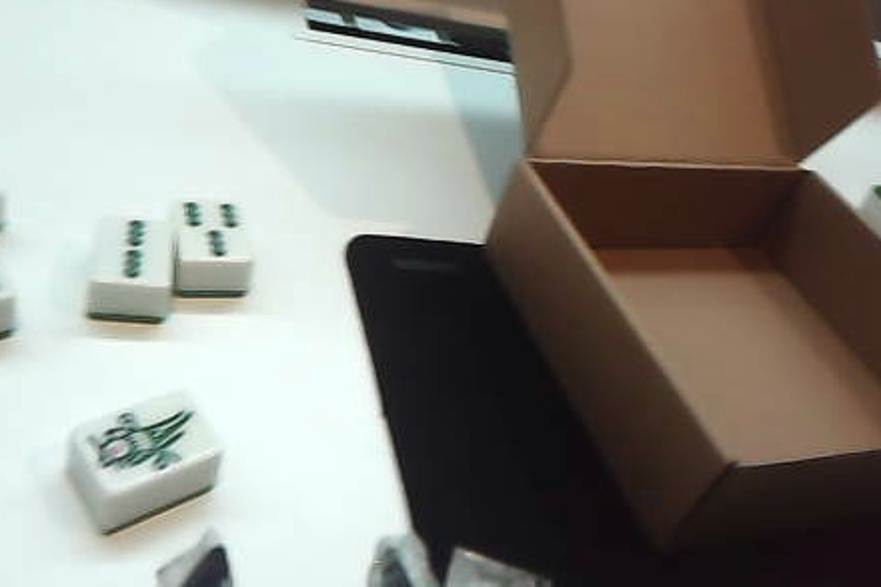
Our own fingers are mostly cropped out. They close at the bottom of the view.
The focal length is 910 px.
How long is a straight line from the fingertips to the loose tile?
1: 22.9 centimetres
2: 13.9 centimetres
1
